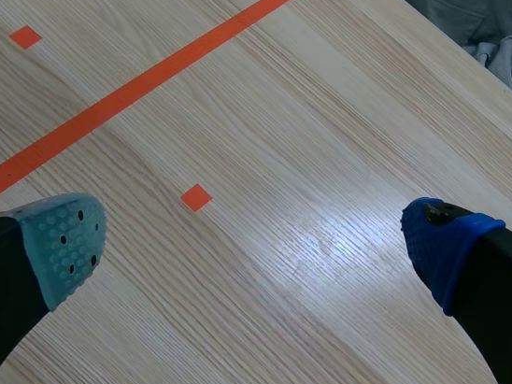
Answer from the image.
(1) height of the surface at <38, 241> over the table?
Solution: 22.3 centimeters
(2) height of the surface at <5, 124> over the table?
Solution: 0.0 centimeters
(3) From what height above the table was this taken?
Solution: 31.4 centimeters
